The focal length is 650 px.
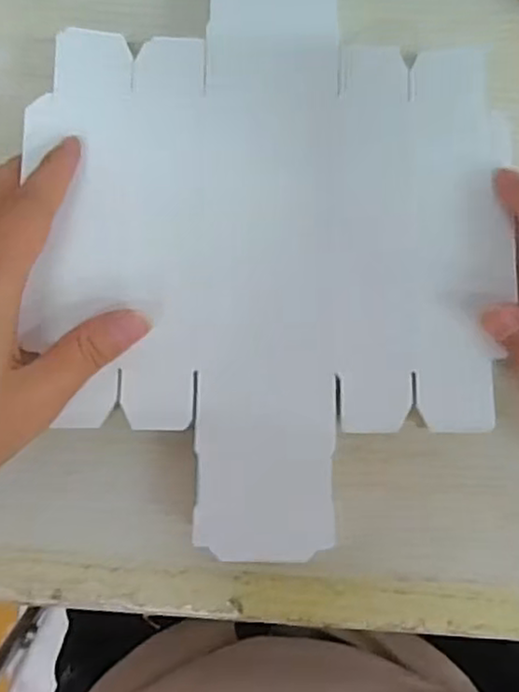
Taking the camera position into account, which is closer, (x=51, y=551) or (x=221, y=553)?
(x=221, y=553)

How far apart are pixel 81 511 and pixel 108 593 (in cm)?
3.5

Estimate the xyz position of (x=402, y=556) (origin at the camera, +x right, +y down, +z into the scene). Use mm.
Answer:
(60, 87, 275)

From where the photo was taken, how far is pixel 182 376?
0.257m

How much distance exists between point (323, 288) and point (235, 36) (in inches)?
4.40

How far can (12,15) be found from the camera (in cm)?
28.9

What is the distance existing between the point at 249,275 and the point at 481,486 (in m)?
0.131

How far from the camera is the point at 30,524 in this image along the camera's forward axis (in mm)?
274

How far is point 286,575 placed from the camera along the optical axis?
27.3 cm

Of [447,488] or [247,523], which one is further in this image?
[447,488]

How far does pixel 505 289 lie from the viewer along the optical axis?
256mm

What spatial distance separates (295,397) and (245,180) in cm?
9.0

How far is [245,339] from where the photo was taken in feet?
0.850

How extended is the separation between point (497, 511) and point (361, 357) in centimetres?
8.9

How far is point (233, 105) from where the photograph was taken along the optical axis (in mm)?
266

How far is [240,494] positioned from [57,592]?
0.294 ft

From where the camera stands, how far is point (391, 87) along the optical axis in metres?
0.268

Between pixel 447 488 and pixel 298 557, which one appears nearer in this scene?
pixel 298 557

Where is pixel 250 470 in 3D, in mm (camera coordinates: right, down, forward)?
(-3, 47, 250)

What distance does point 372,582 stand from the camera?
0.897 ft

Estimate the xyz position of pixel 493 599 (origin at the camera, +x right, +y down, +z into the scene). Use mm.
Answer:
(96, 104, 272)
